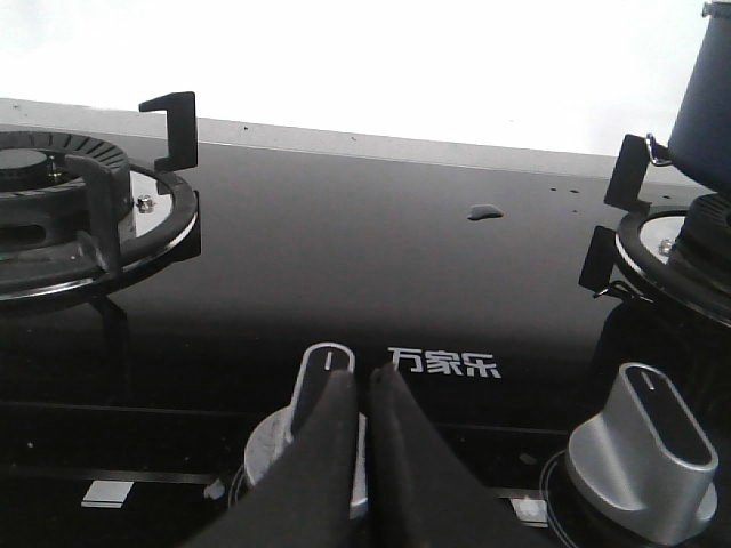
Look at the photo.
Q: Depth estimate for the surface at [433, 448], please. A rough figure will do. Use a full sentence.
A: By my estimate, the surface at [433, 448] is 0.08 m from the camera.
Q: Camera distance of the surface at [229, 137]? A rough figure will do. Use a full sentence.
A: The camera is separated from the surface at [229, 137] by 0.49 m.
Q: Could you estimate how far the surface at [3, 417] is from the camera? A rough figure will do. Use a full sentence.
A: In camera coordinates, the surface at [3, 417] has a depth of 0.19 m.
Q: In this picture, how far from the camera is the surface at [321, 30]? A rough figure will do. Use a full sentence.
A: The depth of the surface at [321, 30] is 0.51 m.
